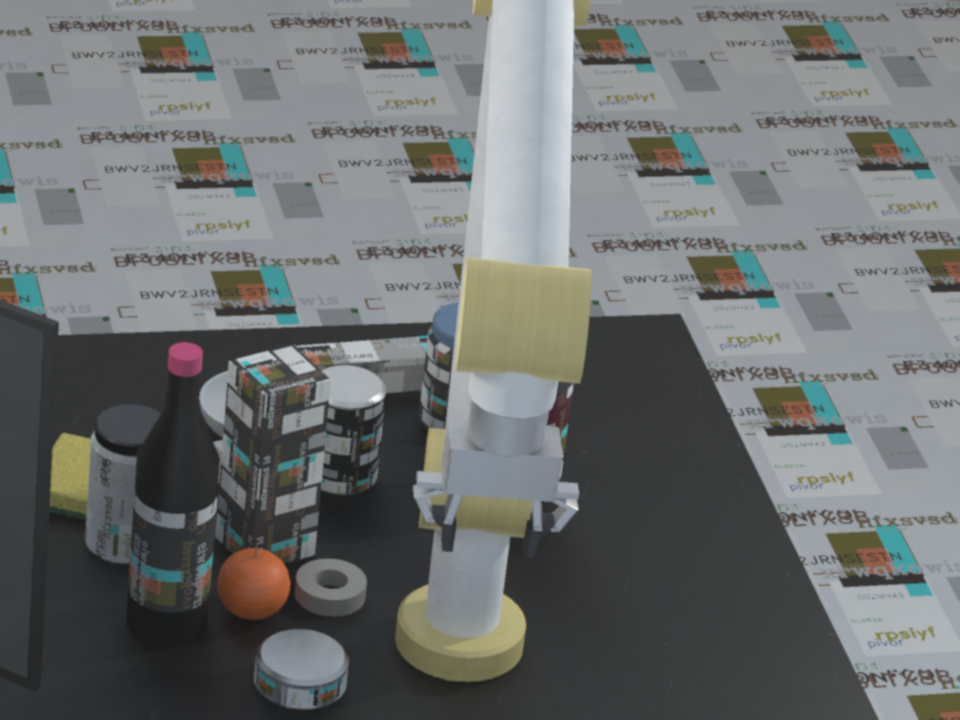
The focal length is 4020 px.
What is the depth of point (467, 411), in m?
3.618
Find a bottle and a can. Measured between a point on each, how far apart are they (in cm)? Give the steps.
Bottle: at (174, 514), depth ≈ 364.7 cm
Can: at (301, 669), depth ≈ 365.9 cm
Offset across the image ≈ 18.2 cm
Depth offset = 365.9 − 364.7 = 1.2 cm
Straight-line distance = √(offset across the image² + depth offset²) = √(18.2² + 1.2²) = 18.2 cm
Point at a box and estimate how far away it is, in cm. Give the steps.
Pixel: (273, 454)
Opposite edges: (266, 549), (281, 348)
Span in pixels = √((281 − 266)² + (549 − 348)²) = 202 px
True span ≈ 19.5 cm
Distance from the camera = focal length × true span / span in pixels = 4020 × 19.5 / 202 = 388.1 cm
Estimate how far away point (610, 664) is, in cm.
377.2
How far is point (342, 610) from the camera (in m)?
3.792
